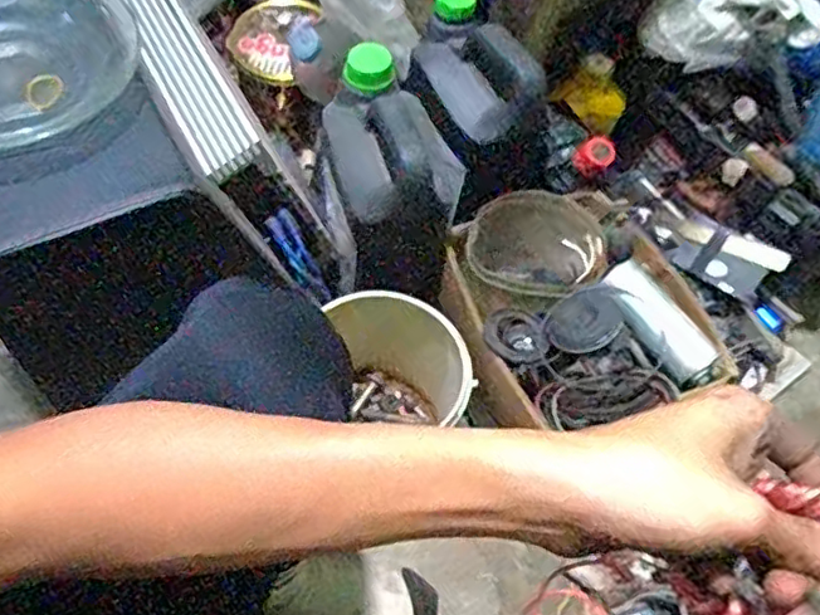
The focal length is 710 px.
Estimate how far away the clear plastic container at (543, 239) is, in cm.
78.2
